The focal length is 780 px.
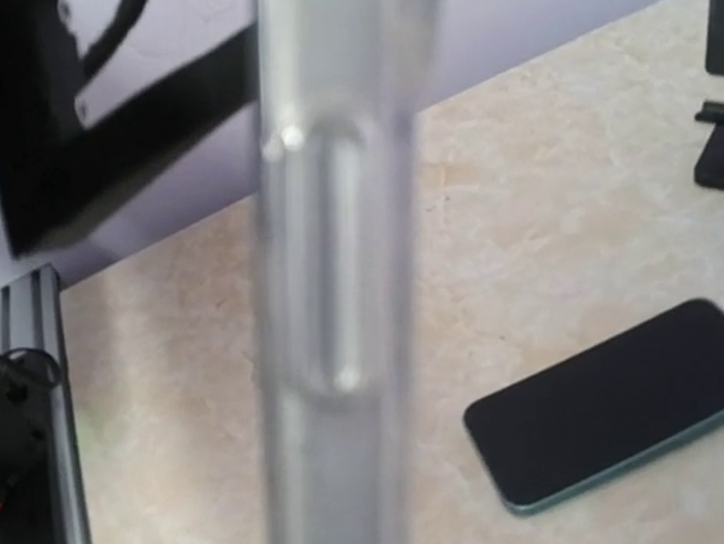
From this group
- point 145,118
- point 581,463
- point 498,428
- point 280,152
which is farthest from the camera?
point 498,428

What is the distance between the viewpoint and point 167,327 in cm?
52.2

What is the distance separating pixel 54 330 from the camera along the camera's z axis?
1.819ft

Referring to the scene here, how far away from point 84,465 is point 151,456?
0.047 m

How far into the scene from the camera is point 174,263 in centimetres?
57.7

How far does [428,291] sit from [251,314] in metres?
0.120

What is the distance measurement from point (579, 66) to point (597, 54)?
0.024 meters

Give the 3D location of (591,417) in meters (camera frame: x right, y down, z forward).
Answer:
(0.111, 0.070, 0.364)

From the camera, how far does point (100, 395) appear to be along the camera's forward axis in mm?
491

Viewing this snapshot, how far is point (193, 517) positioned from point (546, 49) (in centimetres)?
52.1

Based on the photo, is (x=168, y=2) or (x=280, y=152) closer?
(x=280, y=152)

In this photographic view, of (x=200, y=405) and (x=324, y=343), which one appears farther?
(x=200, y=405)

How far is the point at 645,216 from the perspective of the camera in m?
0.467

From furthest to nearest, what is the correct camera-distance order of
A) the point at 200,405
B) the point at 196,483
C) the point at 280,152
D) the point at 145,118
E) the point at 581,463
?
the point at 200,405
the point at 196,483
the point at 581,463
the point at 145,118
the point at 280,152

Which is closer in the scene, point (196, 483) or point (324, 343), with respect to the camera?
point (324, 343)

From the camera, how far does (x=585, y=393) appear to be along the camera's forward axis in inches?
14.79

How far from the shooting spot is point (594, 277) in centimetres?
44.2

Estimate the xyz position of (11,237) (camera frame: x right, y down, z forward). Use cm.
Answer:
(-6.3, -0.6, 13.2)

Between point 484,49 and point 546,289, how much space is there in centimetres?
30.7

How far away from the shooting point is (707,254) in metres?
0.429

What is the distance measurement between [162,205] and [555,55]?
352 mm

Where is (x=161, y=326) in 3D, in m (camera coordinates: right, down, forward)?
(-0.139, 0.037, 0.526)

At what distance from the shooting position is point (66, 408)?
48.7cm
